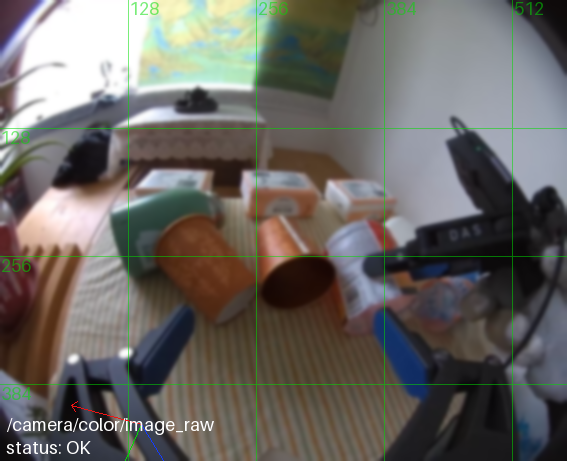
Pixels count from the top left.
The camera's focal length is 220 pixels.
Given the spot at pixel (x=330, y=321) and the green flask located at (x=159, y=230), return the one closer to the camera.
green flask located at (x=159, y=230)
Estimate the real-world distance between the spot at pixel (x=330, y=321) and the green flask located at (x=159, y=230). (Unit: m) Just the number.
0.189
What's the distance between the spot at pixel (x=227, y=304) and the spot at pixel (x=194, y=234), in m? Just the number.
0.066
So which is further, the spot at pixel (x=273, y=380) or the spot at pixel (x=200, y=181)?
spot at pixel (x=200, y=181)
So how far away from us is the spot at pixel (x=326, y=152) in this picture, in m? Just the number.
1.721
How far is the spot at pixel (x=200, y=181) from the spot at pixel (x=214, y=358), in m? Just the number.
0.232
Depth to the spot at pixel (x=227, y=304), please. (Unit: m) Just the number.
0.162
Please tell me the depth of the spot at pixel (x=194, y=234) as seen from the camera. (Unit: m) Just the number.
0.177
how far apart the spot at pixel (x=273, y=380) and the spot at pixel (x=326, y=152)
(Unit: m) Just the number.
1.831
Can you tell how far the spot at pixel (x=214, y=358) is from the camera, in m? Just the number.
0.161
